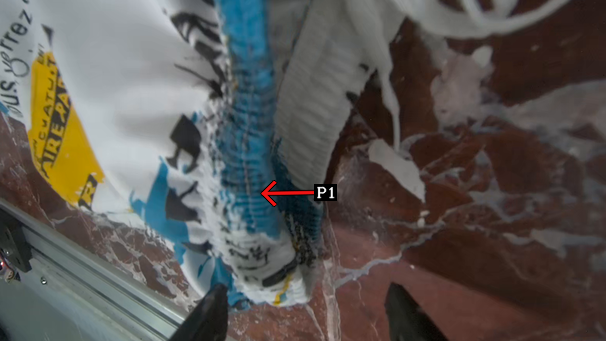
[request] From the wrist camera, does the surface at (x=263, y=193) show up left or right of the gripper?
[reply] left
